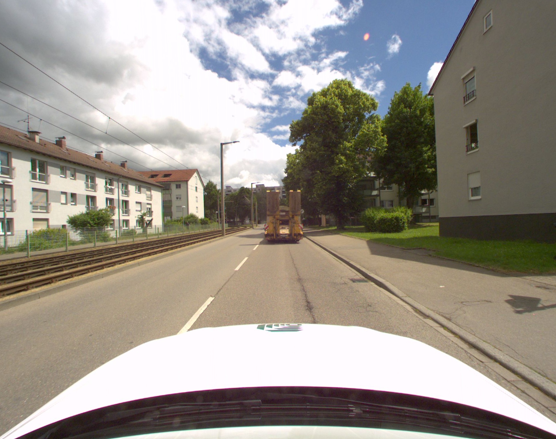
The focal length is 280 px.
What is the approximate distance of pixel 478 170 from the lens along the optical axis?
14.1 m

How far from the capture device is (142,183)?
44.1 m

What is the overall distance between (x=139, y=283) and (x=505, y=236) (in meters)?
15.0

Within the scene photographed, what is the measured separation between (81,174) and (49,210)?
610cm

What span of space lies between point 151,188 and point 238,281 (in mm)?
45433

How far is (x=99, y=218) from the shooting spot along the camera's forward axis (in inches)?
1065

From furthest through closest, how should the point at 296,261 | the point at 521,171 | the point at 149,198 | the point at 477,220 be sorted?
1. the point at 149,198
2. the point at 477,220
3. the point at 521,171
4. the point at 296,261

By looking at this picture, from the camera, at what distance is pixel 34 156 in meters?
25.2

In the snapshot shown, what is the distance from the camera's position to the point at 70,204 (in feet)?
95.7

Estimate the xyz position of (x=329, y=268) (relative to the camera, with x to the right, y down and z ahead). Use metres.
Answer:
(1.59, 1.53, 8.60)

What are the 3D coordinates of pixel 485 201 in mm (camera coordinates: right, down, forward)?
(10270, -892, 13739)

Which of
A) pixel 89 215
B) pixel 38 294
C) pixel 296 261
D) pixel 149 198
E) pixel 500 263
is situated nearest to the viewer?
pixel 38 294

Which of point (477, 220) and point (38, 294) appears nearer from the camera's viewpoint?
point (38, 294)

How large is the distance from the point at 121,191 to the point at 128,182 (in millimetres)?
2470

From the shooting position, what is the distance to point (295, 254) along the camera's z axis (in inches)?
483

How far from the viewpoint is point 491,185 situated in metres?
13.3

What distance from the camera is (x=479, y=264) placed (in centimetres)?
744

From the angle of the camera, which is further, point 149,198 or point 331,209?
point 149,198

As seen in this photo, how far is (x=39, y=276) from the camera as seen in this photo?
30.1 feet

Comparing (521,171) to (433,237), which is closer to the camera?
(521,171)

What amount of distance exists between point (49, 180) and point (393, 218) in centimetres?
3203

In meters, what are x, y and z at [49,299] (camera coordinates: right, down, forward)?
(-4.59, 1.59, 5.51)

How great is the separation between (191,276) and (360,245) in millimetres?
9169
